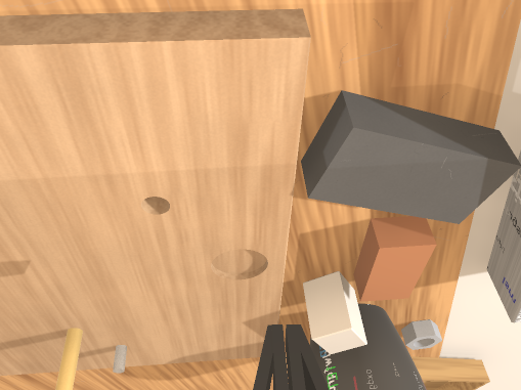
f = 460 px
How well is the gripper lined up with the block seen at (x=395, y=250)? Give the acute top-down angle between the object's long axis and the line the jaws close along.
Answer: approx. 89°
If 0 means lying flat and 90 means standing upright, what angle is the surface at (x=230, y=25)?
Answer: approx. 90°
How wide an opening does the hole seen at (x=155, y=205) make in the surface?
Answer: approx. 1.0 centimeters
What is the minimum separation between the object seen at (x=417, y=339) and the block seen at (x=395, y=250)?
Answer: approx. 6.5 centimeters
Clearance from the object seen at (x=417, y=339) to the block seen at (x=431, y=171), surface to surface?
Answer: approx. 12.5 centimeters
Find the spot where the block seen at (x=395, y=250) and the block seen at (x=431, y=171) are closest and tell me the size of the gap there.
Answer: approx. 1.7 centimeters
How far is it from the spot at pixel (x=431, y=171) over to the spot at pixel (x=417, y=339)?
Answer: approx. 16.1 centimeters
